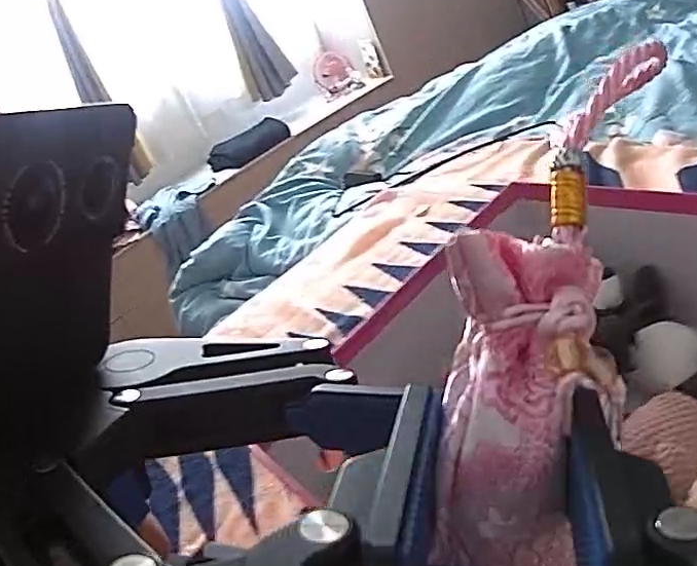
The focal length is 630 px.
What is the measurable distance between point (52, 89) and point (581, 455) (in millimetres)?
2508

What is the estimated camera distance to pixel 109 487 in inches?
5.96

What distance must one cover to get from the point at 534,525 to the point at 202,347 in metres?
0.13

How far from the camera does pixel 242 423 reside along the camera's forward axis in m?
0.17

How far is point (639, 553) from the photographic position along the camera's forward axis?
7.1cm

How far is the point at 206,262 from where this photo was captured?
1.18 meters

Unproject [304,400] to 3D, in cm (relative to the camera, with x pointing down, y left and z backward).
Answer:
(3.1, 1.2, -17.0)

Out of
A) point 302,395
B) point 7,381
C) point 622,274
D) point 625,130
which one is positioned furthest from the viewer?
point 625,130

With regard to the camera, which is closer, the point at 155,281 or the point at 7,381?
the point at 7,381

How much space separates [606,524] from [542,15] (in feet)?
9.46

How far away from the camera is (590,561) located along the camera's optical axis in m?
0.08

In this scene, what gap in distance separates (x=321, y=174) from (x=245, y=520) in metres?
0.90

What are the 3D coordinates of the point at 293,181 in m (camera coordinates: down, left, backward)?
(-0.200, 0.113, -1.252)

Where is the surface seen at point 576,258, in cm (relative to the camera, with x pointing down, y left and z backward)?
(-0.5, -4.3, -11.4)

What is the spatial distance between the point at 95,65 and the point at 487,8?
5.718 ft

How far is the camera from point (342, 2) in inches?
97.13

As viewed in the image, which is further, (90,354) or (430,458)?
(90,354)

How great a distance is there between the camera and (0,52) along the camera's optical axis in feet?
6.63

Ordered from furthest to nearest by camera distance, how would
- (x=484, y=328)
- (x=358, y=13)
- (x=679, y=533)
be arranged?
(x=358, y=13)
(x=484, y=328)
(x=679, y=533)

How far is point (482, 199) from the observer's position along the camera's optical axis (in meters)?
0.64

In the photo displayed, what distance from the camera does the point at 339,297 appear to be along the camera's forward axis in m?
0.61

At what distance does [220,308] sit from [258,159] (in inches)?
53.64
